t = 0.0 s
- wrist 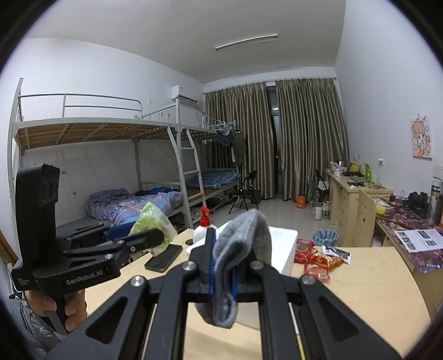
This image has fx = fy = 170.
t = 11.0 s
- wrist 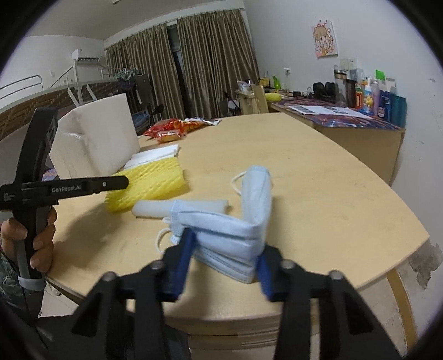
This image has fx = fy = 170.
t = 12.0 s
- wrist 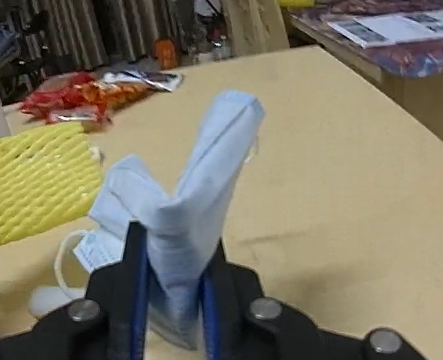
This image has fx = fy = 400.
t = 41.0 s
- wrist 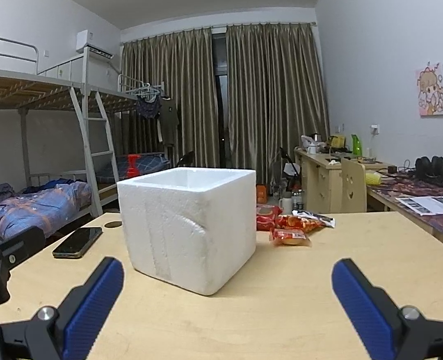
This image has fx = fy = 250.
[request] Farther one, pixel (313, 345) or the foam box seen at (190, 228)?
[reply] foam box seen at (190, 228)
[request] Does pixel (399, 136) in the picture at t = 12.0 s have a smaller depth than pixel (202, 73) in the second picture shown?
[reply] Yes
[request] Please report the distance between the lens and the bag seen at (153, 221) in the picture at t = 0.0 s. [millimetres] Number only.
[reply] 163
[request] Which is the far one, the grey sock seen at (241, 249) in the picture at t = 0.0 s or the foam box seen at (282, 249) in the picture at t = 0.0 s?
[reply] foam box
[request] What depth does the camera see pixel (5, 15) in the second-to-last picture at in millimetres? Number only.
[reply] 3099
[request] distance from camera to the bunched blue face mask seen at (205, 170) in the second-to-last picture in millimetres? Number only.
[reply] 95
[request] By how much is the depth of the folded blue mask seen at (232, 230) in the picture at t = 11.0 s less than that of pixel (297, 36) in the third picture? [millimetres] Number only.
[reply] 832
